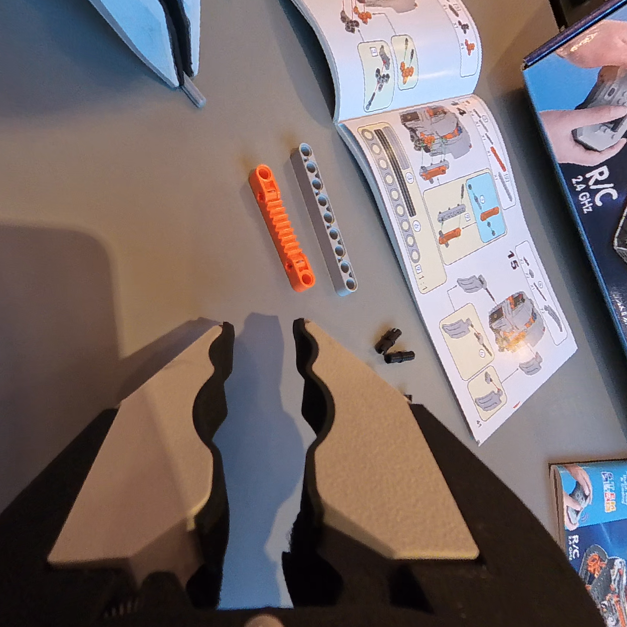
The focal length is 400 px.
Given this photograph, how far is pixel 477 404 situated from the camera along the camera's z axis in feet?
0.750

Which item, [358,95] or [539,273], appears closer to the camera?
[358,95]

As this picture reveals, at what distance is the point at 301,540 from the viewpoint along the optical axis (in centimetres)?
15.3

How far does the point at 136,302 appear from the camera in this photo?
0.143 m

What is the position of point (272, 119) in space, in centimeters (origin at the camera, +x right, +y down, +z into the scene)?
(-2.2, -8.7, 19.9)

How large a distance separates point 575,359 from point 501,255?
0.096 meters

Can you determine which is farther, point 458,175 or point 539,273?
point 539,273

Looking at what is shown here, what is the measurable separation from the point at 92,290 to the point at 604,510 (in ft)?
1.053

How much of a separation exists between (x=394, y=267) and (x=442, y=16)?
15.4 centimetres

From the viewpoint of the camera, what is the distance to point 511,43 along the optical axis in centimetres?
33.9

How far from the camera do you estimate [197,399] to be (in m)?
0.092

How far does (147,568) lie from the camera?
0.185 ft

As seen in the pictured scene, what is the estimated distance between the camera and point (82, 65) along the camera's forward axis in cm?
15.4

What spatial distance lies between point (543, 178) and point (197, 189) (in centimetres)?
26.5

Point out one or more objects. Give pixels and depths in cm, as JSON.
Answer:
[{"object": "orange toothed beam", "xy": [281, 229], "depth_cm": 17.9}, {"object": "smaller leaflet", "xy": [620, 556], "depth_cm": 26.5}, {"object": "grey holed beam", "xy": [323, 219], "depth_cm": 19.2}]

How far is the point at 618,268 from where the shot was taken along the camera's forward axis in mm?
283

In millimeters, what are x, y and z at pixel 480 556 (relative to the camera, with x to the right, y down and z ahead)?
(26, 39, 62)

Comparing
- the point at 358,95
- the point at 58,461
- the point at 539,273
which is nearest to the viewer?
the point at 58,461
